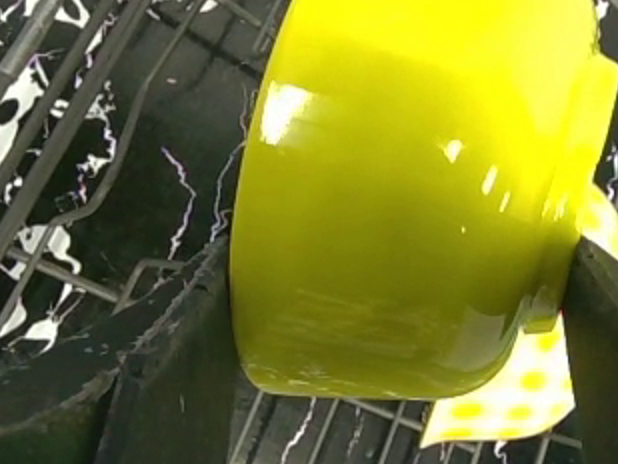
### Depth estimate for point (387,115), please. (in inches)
4.6

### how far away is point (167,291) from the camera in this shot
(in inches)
4.8

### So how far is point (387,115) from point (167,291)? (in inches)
1.6

